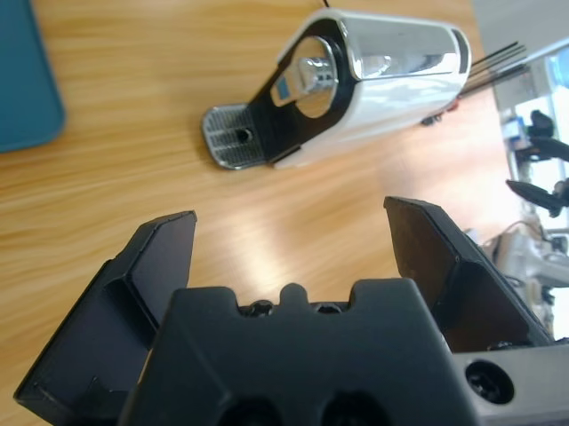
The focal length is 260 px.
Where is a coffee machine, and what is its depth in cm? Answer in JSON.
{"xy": [358, 77], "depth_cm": 22.7}
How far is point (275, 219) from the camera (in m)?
0.41
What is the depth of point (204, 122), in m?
0.34
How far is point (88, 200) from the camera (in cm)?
29.1
